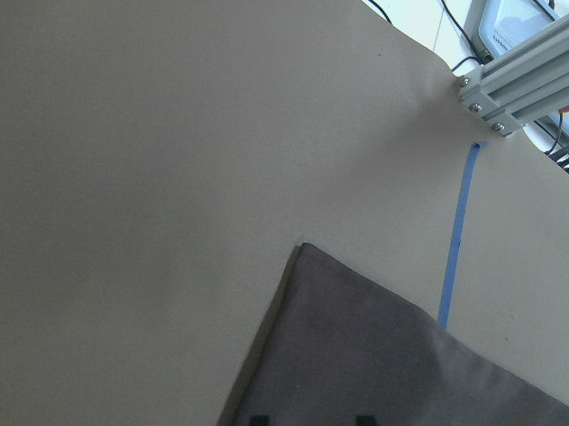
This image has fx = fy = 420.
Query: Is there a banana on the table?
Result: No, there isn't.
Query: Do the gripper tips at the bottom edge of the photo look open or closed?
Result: The gripper looks open, with a gap between its two tips.
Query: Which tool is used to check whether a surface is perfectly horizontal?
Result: A spirit level
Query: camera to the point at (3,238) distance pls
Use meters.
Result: 0.197 meters
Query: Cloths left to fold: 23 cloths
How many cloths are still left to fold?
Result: 23 cloths
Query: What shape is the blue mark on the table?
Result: It is a long, thin, straight strip.
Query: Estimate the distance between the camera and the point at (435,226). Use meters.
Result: 0.337 meters
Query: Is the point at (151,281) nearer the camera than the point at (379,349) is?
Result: Yes
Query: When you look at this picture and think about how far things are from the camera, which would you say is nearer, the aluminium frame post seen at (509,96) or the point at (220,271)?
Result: The point at (220,271)
